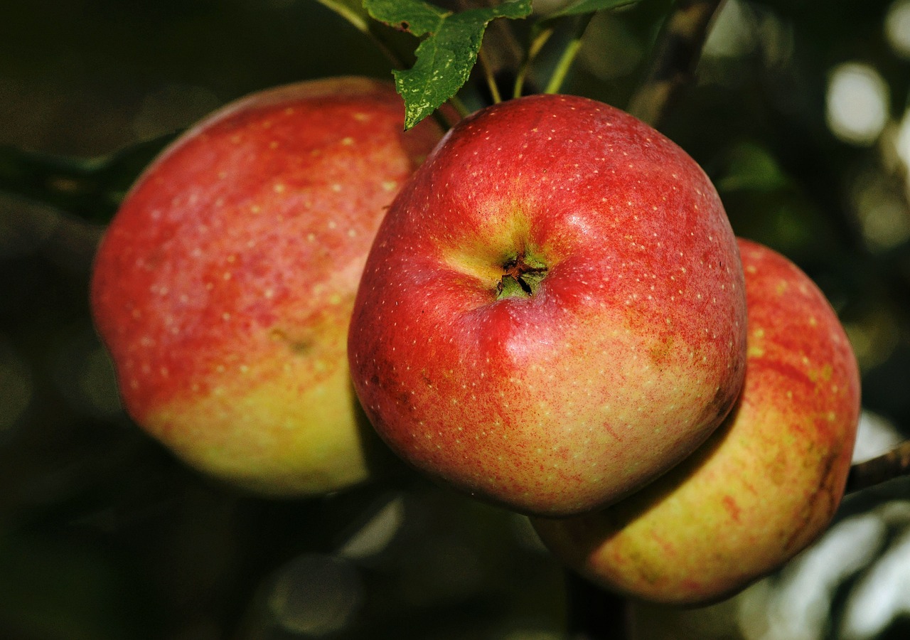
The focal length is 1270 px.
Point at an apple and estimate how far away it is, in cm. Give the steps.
Location: (552, 309)
Edge pixels: (483, 499), (621, 113)
Size in pixels = √((621 - 483)² + (499 - 113)²) = 410 px
Physical size ≈ 7.3 cm
Distance from the camera = focal length × physical size / size in pixels = 1270 × 7.3 / 410 = 22.6 cm
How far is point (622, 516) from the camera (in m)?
0.265
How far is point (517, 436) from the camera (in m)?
0.221
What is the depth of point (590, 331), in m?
0.218
